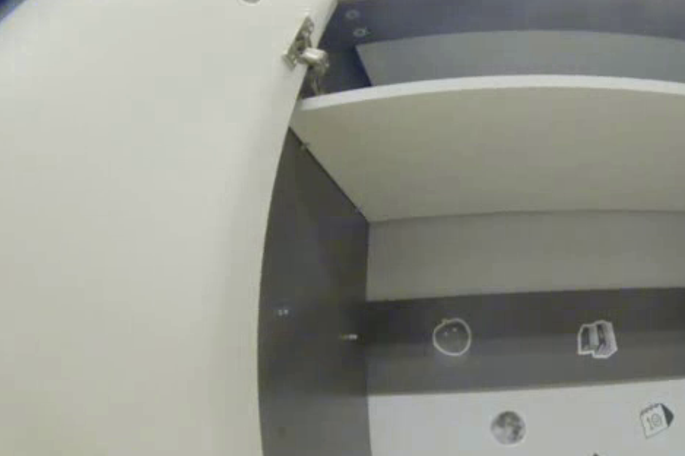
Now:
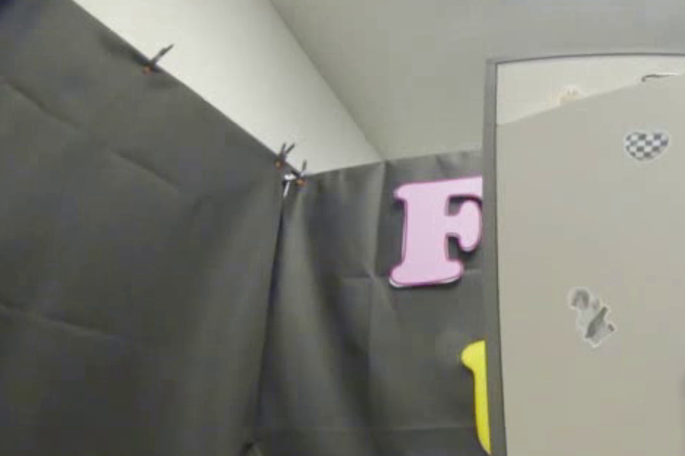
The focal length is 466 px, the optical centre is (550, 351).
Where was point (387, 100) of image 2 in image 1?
hidden
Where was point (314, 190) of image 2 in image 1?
hidden
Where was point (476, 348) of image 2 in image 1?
hidden
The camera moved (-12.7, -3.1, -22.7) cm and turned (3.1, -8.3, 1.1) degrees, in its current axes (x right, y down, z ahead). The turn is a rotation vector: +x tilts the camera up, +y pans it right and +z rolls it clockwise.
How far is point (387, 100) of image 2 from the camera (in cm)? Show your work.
In image 1: hidden, so can't triangulate
Depth by eye ≈ 247.0 cm
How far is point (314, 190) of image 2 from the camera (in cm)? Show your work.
In image 1: hidden, so can't triangulate
Depth by eye ≈ 119.7 cm
